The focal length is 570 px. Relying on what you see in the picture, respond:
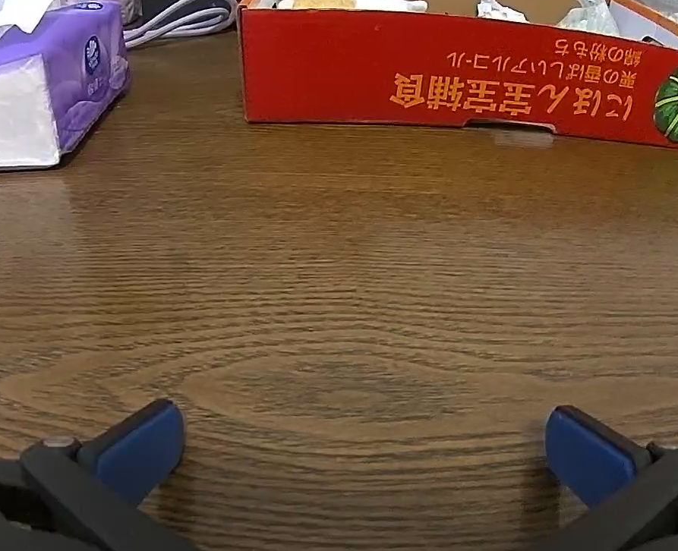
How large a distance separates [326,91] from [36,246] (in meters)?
0.18

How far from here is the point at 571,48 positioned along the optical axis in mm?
290

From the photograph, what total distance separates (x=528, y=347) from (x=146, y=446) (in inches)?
5.04

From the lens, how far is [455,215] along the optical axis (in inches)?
9.85

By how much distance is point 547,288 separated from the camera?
8.32 inches

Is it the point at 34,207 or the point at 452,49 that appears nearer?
the point at 34,207

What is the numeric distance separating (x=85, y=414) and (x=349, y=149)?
198mm

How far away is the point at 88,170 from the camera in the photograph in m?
0.28

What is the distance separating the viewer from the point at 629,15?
436mm

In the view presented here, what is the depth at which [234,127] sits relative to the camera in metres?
0.32

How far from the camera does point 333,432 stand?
158 millimetres

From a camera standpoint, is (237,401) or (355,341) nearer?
(237,401)

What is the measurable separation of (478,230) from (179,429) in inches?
6.13

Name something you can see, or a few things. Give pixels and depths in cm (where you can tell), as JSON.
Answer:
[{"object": "clear plastic wrapper", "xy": [591, 10]}, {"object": "shallow red cardboard box", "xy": [477, 89], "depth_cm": 31.1}, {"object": "purple tissue pack", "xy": [25, 97], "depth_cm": 25.7}]

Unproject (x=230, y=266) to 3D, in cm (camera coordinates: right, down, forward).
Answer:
(-4.2, -0.4, 21.9)

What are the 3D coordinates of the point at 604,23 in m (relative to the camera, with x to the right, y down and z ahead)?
(0.227, -0.218, 0.415)

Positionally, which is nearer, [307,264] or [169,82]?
[307,264]

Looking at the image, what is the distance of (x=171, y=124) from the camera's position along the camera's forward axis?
32.9 cm
